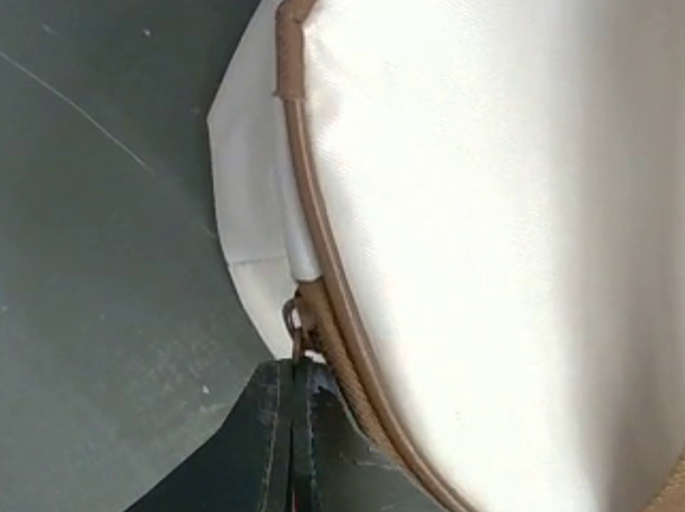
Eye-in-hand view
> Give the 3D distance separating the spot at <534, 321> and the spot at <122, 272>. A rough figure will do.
7 inches.
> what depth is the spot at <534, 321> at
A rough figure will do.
6 inches.
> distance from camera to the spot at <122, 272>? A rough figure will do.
11 inches.
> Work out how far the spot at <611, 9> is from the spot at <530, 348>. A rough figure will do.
2 inches.
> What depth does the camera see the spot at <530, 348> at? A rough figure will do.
6 inches.
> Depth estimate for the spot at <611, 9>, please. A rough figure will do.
5 inches.
